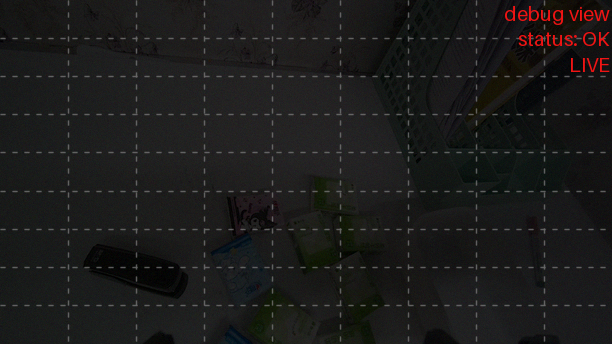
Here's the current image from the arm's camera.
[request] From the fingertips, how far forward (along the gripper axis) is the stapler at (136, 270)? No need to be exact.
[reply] 16cm
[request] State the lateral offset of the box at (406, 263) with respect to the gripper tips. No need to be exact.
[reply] 16cm right
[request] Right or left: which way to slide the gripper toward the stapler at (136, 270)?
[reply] left
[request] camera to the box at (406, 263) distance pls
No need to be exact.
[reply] 39cm
